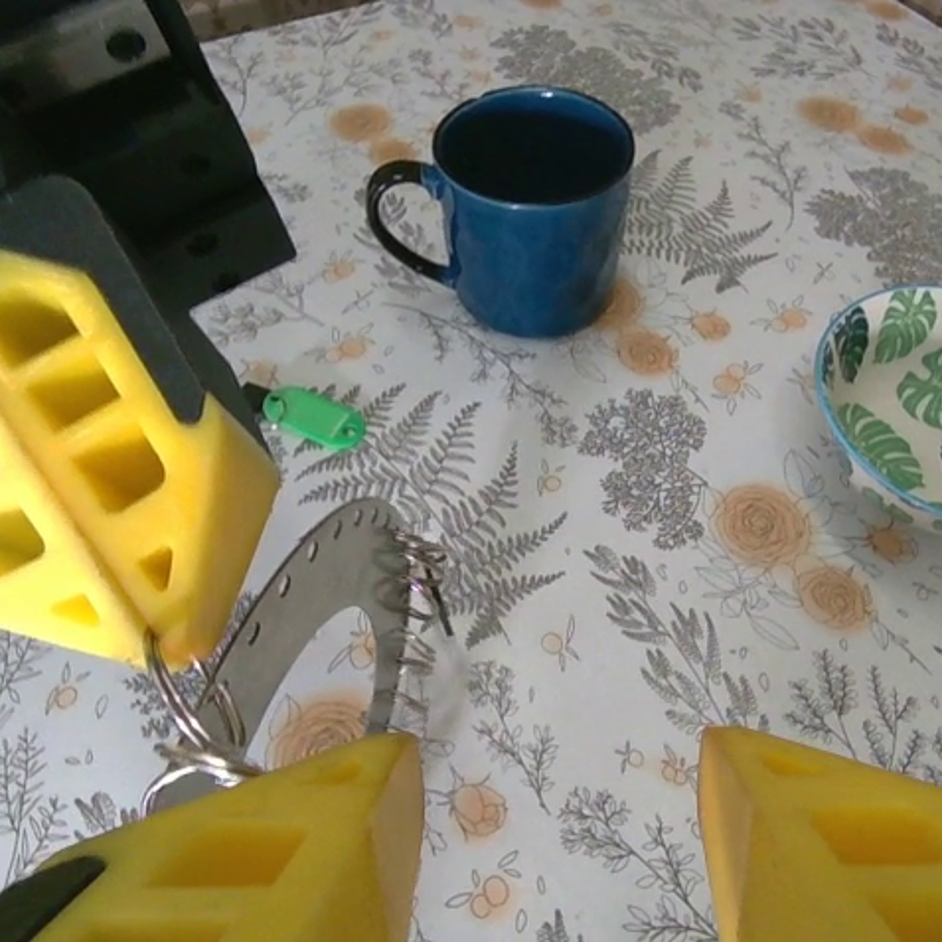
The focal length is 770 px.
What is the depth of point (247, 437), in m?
0.123
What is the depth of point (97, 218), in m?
0.109
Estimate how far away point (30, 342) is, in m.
0.112
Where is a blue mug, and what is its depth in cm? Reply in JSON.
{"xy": [528, 176], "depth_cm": 38.4}
